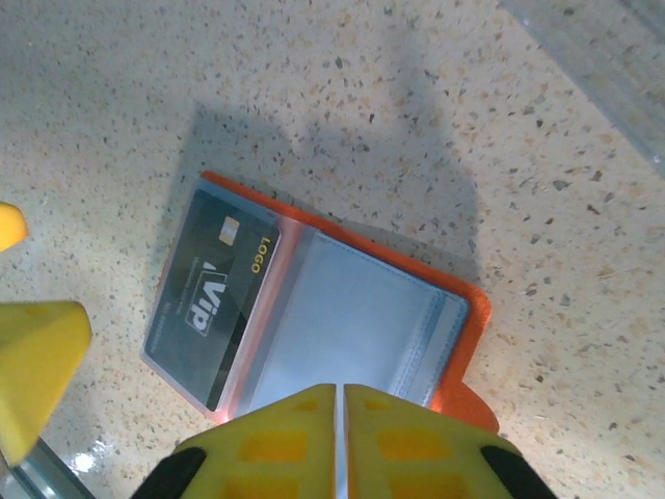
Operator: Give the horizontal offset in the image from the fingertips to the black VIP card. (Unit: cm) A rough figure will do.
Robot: Left: 5 centimeters
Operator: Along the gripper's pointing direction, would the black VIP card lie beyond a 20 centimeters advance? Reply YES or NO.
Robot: NO
